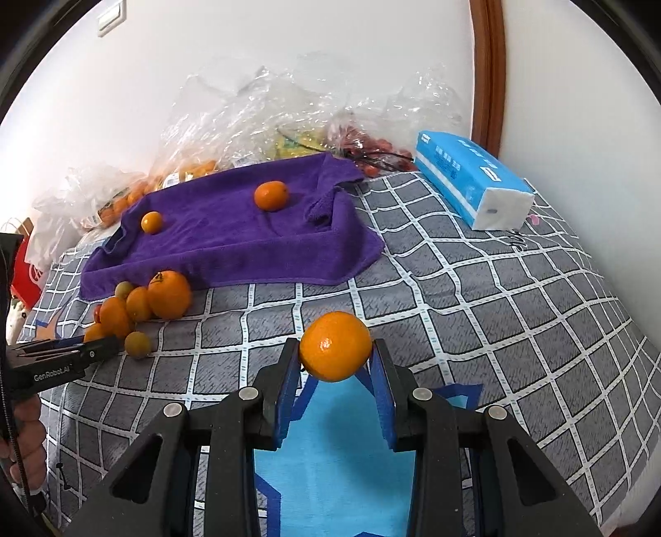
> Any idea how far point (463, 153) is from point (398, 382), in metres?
0.275
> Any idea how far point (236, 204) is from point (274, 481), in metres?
0.319
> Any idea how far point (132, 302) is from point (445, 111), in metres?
0.609
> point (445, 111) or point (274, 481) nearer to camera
point (274, 481)
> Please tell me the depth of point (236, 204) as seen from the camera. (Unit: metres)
0.318
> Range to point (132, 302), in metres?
0.179
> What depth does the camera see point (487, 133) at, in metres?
0.426
